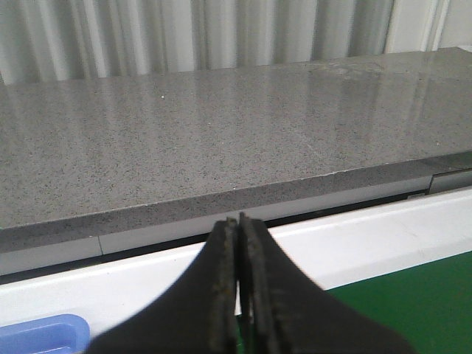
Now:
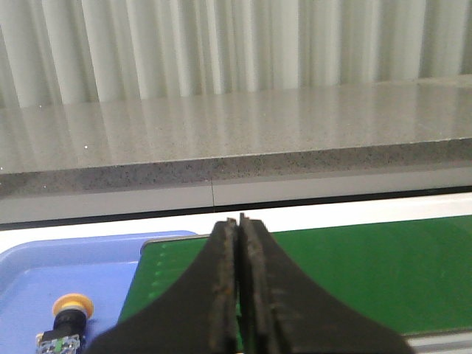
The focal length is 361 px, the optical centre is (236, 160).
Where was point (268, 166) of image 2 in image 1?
[161, 214]
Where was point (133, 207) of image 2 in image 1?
[2, 271]
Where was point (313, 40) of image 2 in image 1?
[208, 21]
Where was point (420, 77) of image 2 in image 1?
[312, 59]
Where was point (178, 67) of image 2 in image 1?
[48, 47]
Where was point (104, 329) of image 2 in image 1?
out of view
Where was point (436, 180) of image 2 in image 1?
[322, 204]
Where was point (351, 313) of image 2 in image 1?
on the gripper
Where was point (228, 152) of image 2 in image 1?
[115, 201]
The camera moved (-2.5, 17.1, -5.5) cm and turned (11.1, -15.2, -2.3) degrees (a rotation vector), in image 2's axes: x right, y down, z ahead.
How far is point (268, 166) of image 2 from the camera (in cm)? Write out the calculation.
Match in image 1: (161, 214)
Lens distortion: small
With the camera's turn undone = (161, 214) rotated by (-11.1, 15.2, 2.3) degrees = (253, 286)
Shift in y = 286 - 166 = 120 px
Pixels from centre = 286 - 160 = 126 px
Depth = (focal length * move down - pixels from centre * move ahead) / shift = (361 * 17.1 - 126 * (-5.5)) / 120 = (6173.1 - (-693)) / 120 = 6866.1 / 120 = 57.2 cm
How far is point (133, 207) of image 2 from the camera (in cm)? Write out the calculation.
Match in image 1: (2, 271)
Lens distortion: small
With the camera's turn undone = (2, 271) rotated by (-11.1, 15.2, 2.3) degrees = (104, 326)
Shift in y = 326 - 207 = 119 px
Pixels from centre = 326 - 160 = 166 px
Depth = (focal length * move down - pixels from centre * move ahead) / shift = (361 * 17.1 - 166 * (-5.5)) / 119 = (6173.1 - (-913)) / 119 = 7086.1 / 119 = 59.5 cm
